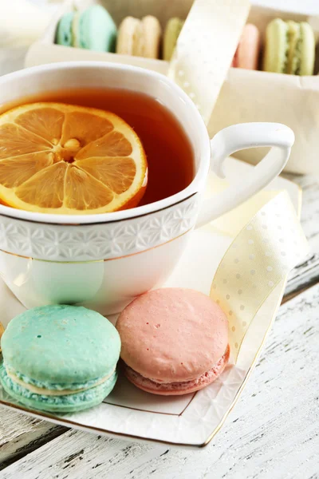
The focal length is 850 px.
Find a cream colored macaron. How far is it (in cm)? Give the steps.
Pixel: (139, 37)
Endpoints: (117, 40), (161, 33)
Span in the image = √((161 - 117)² + (40 - 33)²) = 45 px
Actual span ≈ 2.5 cm
Distance = focal length × actual span / span in the image = 850 × 2.5 / 45 = 47.2 cm
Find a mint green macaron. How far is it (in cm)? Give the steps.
Pixel: (88, 29)
Endpoints: (57, 28), (116, 31)
Span in the image = √((116 - 57)² + (31 - 28)²) = 59 px
Actual span ≈ 3.4 cm
Distance = focal length × actual span / span in the image = 850 × 3.4 / 59 = 49.0 cm
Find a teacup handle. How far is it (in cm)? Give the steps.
Pixel: (257, 173)
Endpoints: (196, 227), (277, 123)
Span in the image = √((277 - 196)² + (227 - 123)²) = 132 px
Actual span ≈ 5.6 cm
Distance = focal length × actual span / span in the image = 850 × 5.6 / 132 = 36.1 cm
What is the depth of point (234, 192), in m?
0.379
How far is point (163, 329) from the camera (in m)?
0.344
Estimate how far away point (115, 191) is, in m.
0.361
